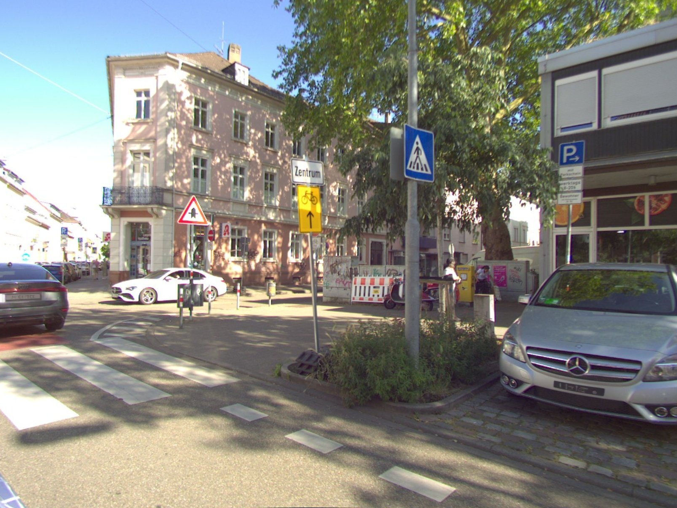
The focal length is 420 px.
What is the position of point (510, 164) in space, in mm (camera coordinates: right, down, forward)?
(2805, -1431, 7112)

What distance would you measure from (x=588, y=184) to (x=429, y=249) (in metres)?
34.6

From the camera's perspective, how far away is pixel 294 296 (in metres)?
25.2

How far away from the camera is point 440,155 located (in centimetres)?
514

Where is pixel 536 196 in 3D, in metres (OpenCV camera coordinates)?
(3.28, -0.93, 7.25)

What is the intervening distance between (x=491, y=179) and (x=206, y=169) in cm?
2001

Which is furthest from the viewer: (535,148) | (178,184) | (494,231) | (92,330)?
(178,184)

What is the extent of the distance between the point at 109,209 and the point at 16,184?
5619cm

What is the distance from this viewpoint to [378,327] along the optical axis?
10.8m

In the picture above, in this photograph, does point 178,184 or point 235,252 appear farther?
point 235,252

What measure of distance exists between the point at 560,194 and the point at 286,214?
2190 cm

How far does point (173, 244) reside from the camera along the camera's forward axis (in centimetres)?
2203

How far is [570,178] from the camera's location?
8.26 m

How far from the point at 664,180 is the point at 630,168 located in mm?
1597

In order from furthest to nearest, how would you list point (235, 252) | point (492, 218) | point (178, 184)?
1. point (235, 252)
2. point (178, 184)
3. point (492, 218)

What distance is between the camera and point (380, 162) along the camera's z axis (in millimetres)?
6660

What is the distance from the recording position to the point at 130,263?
22.6 m

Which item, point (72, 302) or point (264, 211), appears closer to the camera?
point (72, 302)

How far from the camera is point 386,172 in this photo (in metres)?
6.96

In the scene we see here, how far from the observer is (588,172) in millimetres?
8069

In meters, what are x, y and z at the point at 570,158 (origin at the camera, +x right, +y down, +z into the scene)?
(4.39, -1.76, 8.32)

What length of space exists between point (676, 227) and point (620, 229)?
1089 millimetres

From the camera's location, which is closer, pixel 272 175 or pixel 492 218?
pixel 492 218
